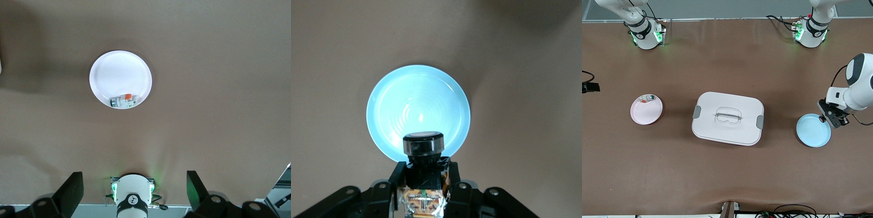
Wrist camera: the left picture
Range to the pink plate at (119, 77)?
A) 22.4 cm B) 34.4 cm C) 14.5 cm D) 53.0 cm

D

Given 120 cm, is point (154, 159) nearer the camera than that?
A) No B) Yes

B

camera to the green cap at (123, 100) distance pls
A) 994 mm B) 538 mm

B

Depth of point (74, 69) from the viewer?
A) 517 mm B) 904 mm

A

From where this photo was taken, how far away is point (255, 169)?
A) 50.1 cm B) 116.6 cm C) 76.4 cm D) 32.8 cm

C

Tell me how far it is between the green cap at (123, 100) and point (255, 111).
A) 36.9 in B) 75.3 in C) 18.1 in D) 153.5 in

C

